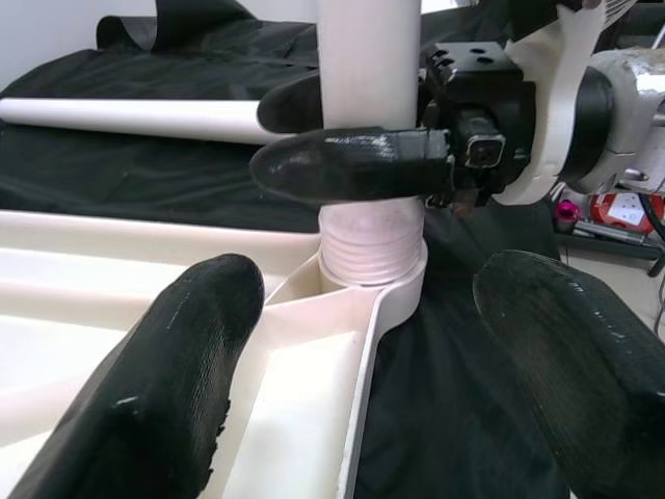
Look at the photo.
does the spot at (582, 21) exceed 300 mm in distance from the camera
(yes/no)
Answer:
No.
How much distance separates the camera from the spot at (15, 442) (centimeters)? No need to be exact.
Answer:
17 cm, roughly.
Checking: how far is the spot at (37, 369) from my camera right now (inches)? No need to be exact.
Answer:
I'd say 8 in.
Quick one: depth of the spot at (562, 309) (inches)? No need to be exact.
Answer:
About 3 in from the camera.
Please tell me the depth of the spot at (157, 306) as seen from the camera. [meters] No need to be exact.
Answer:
Looks like 0.07 m.
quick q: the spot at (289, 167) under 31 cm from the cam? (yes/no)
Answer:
Yes.
